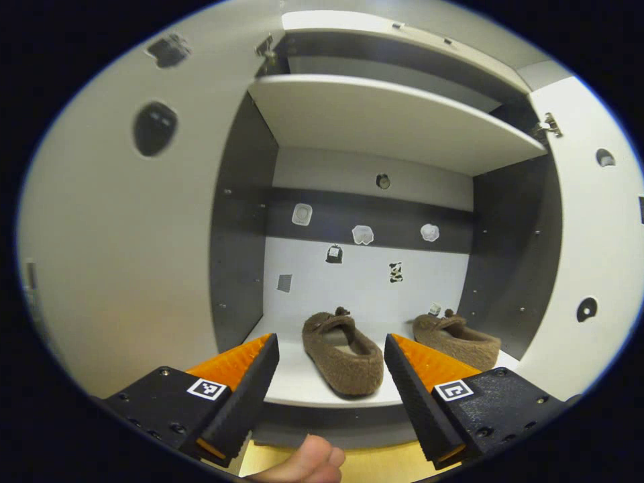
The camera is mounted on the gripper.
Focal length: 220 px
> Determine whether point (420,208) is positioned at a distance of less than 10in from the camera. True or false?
False
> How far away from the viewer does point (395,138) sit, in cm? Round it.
34cm
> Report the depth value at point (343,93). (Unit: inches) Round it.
9in
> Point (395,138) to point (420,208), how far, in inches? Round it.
7in
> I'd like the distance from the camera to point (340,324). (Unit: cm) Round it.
29cm
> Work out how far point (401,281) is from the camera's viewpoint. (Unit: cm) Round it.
46cm
